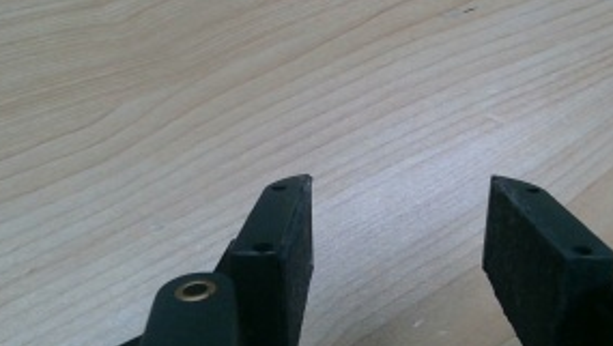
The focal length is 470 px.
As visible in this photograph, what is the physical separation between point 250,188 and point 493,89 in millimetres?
104

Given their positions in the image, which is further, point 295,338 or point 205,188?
point 205,188

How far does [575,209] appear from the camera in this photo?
0.150 metres

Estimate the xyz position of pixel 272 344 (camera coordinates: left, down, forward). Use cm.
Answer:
(0.6, 2.9, 7.8)

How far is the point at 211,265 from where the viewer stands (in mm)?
148

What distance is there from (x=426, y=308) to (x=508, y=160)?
2.55 inches

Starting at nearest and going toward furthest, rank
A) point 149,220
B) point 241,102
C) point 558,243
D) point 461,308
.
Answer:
point 558,243 < point 461,308 < point 149,220 < point 241,102

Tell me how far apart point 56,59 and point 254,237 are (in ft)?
0.540

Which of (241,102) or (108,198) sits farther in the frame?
(241,102)

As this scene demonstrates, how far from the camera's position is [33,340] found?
0.139 meters

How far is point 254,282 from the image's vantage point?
75 millimetres

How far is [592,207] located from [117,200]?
161mm

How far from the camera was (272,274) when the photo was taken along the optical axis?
0.075m

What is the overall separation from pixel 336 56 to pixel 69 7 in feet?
0.402

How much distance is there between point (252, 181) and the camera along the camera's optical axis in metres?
0.164

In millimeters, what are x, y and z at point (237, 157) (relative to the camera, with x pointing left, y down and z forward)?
(24, -5, 170)

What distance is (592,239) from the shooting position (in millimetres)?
71

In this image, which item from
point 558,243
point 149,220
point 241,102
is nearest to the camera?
point 558,243

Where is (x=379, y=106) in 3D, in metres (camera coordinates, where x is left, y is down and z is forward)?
(-0.029, -0.026, 0.180)

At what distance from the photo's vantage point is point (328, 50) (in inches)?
7.80

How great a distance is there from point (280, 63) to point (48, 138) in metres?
0.090

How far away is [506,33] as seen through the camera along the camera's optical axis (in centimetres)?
20.0

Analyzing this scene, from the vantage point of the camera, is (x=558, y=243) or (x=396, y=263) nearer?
(x=558, y=243)
